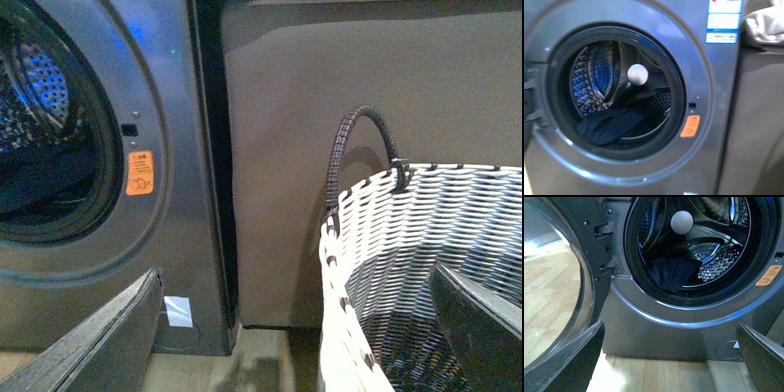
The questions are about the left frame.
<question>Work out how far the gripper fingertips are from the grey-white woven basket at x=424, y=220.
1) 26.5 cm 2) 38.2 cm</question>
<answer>2</answer>
